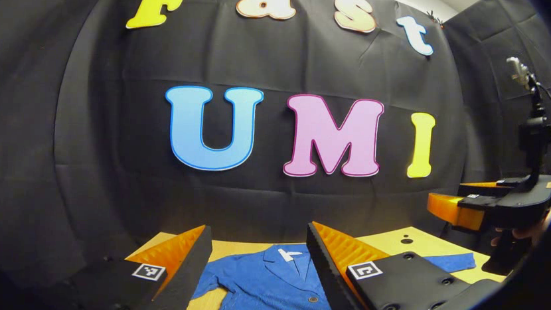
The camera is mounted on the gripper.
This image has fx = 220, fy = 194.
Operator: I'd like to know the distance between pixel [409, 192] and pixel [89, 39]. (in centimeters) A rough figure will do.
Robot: I'd say 158 centimeters.
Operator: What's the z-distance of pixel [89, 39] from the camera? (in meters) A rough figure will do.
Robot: Roughly 0.49 meters from the viewpoint.
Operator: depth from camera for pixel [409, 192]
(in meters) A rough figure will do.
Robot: The depth is 0.80 meters.
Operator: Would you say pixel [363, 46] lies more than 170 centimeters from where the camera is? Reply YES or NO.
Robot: NO
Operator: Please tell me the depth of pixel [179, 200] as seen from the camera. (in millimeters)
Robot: The camera is 690 millimeters from pixel [179, 200].
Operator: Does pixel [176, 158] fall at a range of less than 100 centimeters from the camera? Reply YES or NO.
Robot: YES
